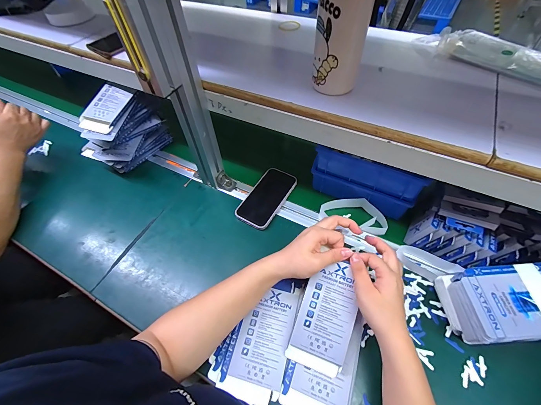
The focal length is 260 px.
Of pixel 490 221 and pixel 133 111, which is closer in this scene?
pixel 490 221

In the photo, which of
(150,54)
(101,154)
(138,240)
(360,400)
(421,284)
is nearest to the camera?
(150,54)

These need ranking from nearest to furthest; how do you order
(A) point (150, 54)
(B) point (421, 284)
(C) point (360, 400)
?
(A) point (150, 54)
(C) point (360, 400)
(B) point (421, 284)

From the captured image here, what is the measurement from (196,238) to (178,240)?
0.035 m

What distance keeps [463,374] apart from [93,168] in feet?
2.775

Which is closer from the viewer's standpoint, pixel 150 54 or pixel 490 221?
pixel 150 54

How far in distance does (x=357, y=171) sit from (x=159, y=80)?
0.360 metres

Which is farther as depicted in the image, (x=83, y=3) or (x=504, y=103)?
(x=83, y=3)

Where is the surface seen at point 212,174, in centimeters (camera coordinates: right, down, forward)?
(-12.3, -6.0, 55.2)

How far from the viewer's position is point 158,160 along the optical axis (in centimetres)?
65.4

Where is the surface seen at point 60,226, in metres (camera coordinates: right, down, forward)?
(-0.451, 0.052, 0.554)

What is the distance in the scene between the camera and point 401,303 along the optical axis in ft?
1.141

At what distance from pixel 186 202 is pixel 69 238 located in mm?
245

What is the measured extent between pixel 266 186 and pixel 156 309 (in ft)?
1.019

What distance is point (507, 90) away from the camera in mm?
372

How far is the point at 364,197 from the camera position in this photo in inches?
19.88

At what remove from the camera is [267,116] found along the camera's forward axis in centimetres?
43.2

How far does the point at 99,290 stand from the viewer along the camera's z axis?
466 millimetres

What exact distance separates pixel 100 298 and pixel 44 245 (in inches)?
7.76

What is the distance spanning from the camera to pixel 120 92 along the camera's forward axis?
0.562 metres

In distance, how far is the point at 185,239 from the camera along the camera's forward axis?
0.513 metres

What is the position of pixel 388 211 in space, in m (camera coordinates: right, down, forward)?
(0.221, 0.016, 0.495)

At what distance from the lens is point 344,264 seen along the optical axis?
397mm
